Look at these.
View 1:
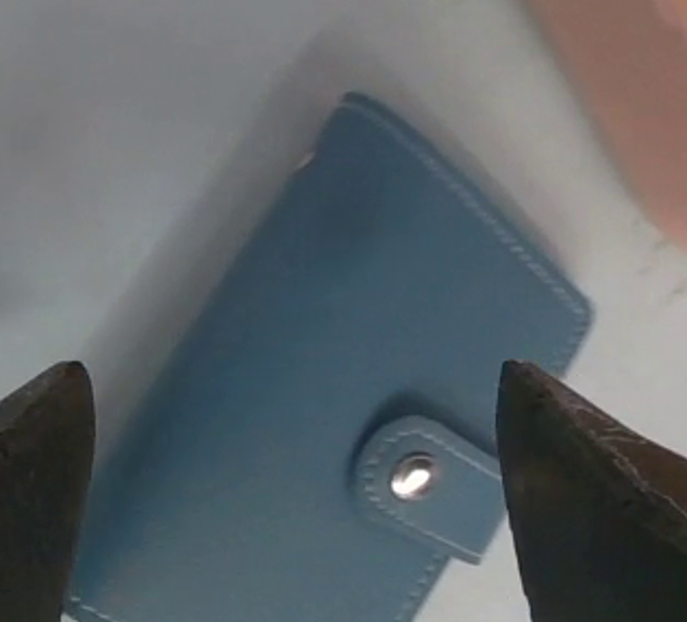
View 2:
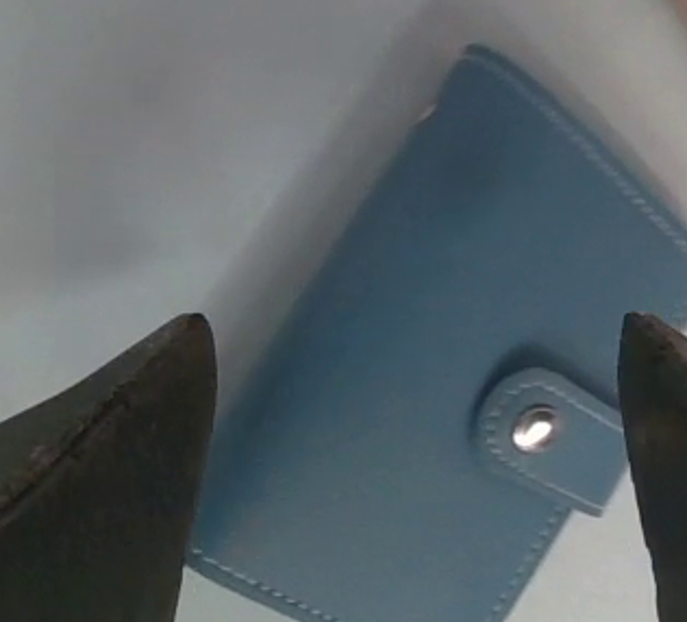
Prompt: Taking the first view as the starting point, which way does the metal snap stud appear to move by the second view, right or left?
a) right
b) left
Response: a

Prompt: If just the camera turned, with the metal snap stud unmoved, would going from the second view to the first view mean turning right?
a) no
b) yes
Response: b

